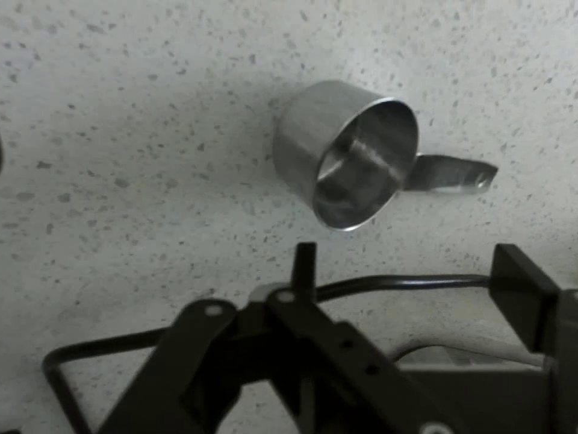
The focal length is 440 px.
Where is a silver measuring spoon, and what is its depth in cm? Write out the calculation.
Position in the image: (303, 140)
Endpoints: (329, 228), (412, 111)
Span in pixels = sqrt((412 - 329)^2 + (228 - 111)^2) = 143 px
Actual span ≈ 5.8 cm
Distance from the camera = focal length * actual span / span in pixels = 440 * 5.8 / 143 = 17.8 cm
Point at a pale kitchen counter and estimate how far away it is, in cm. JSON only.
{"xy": [132, 108], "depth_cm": 16.9}
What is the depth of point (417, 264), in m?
0.252
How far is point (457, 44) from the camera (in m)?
0.191
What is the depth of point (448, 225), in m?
0.243
